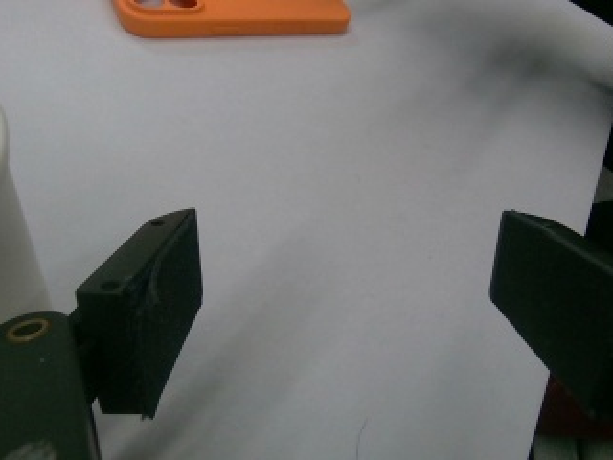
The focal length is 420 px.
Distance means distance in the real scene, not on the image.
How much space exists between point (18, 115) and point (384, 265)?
17.1 cm

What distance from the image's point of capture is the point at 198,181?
0.182 meters

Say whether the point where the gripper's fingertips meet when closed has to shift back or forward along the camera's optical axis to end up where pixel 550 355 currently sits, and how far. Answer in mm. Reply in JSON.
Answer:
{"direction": "back", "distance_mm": 28}

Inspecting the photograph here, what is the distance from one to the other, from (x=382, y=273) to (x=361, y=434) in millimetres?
67

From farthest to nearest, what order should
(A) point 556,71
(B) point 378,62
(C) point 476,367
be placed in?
(A) point 556,71, (B) point 378,62, (C) point 476,367

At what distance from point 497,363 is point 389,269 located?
0.190ft

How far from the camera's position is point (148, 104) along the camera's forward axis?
0.661 ft

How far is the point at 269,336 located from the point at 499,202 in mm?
157

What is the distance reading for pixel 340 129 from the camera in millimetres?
232

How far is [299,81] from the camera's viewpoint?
0.248 meters

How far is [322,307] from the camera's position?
6.44 inches

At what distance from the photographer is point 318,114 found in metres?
0.235

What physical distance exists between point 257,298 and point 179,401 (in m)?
0.045

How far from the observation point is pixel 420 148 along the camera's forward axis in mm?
243

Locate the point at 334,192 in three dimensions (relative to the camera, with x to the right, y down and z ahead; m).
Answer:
(0.013, -0.018, 0.202)

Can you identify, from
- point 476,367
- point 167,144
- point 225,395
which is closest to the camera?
point 225,395

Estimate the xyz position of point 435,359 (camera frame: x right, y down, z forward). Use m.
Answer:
(0.051, 0.051, 0.165)

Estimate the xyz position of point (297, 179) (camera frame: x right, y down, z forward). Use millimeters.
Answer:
(-4, -24, 200)

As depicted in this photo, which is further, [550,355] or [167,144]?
[167,144]

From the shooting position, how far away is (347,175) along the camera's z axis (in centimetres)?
21.2

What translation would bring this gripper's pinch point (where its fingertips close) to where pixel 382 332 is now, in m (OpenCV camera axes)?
(0.020, 0.034, 0.052)

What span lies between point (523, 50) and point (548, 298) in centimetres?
35.5

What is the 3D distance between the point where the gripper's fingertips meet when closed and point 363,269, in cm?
7.0

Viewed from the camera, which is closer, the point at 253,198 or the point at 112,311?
the point at 112,311

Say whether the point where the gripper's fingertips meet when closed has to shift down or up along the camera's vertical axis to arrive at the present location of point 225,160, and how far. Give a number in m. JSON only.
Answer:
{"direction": "up", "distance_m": 0.039}

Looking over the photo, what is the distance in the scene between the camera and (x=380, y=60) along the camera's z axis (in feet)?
0.950
